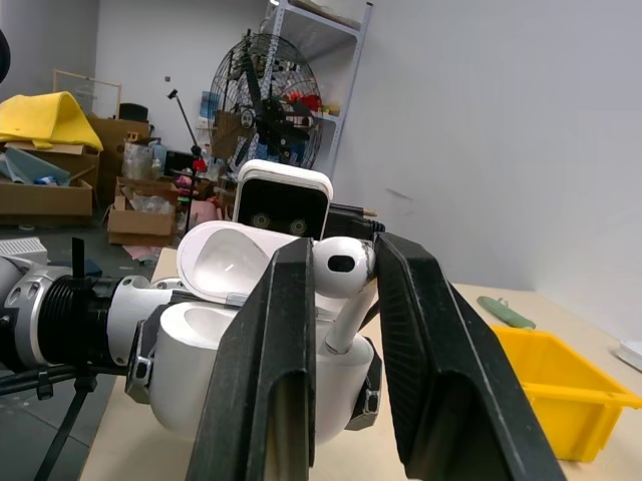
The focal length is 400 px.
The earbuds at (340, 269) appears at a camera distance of 0.095 meters.
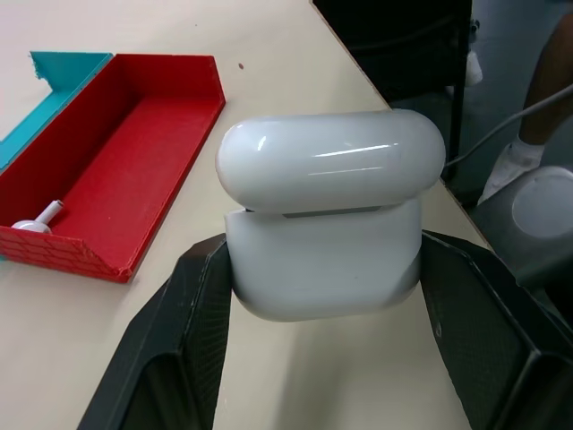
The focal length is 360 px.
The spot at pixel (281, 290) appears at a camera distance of 0.086 meters.
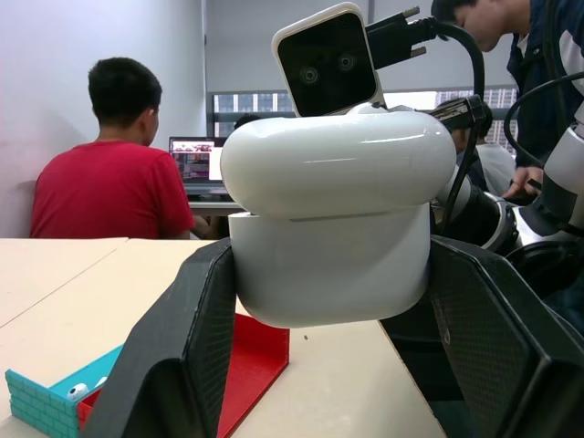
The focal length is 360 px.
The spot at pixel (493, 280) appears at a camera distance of 0.069 meters.
